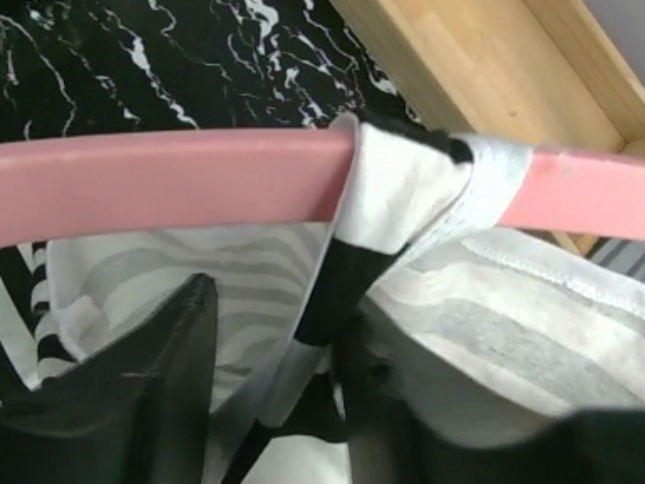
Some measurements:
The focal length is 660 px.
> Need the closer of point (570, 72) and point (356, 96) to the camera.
point (356, 96)
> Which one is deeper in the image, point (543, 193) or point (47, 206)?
point (543, 193)
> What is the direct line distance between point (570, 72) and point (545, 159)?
70.0 centimeters
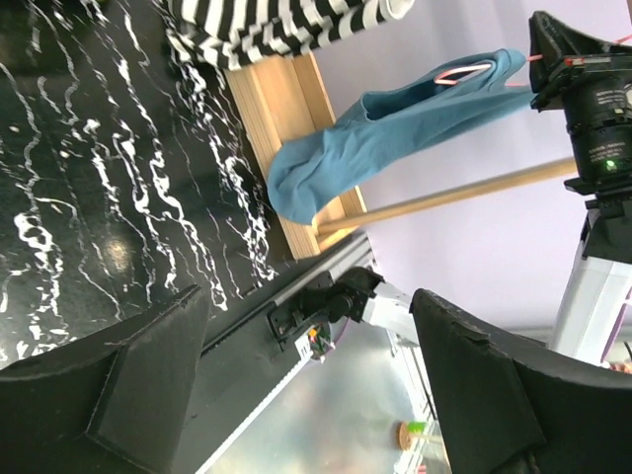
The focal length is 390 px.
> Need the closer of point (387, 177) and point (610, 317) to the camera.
point (610, 317)
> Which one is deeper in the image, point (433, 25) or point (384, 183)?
point (384, 183)
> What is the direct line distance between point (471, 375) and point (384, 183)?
83.6 centimeters
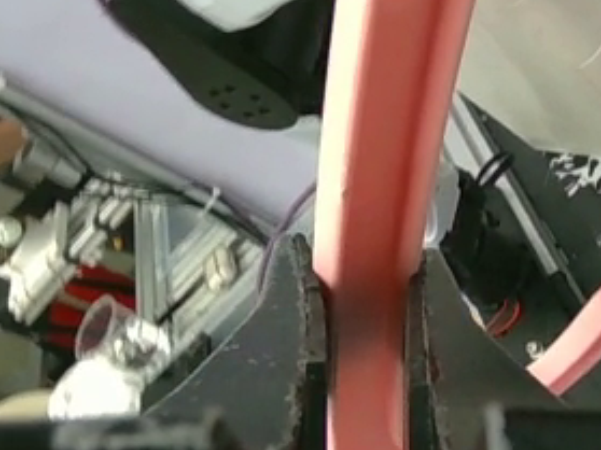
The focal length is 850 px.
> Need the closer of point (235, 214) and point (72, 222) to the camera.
point (235, 214)
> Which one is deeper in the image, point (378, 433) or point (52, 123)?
point (52, 123)
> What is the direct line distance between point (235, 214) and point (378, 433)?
90.2 centimeters
